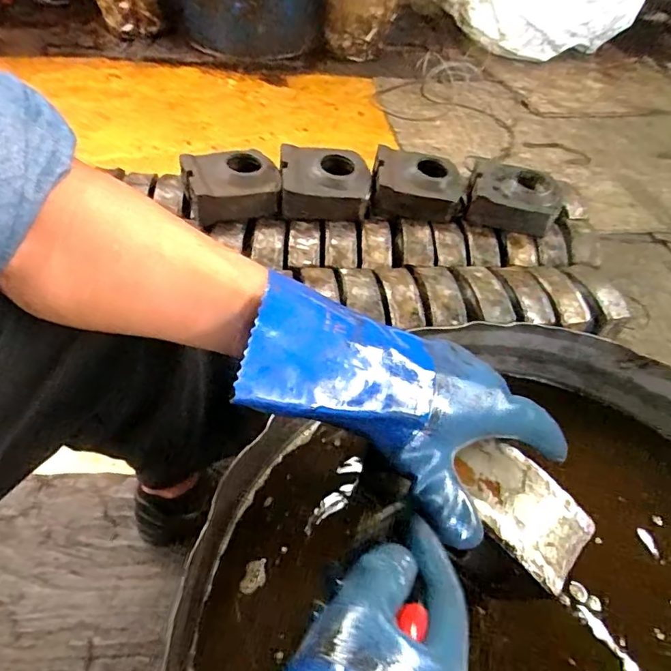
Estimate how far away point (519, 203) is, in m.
1.059
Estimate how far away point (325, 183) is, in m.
1.036
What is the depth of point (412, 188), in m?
1.052
